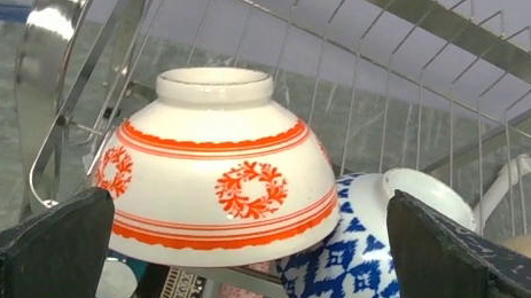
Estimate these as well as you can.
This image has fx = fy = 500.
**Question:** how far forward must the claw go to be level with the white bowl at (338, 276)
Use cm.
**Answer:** 0.9

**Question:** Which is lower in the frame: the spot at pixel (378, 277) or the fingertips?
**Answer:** the spot at pixel (378, 277)

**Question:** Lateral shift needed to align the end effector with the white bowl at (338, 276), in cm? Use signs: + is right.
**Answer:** 3.7

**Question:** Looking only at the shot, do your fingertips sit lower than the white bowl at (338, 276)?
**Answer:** no

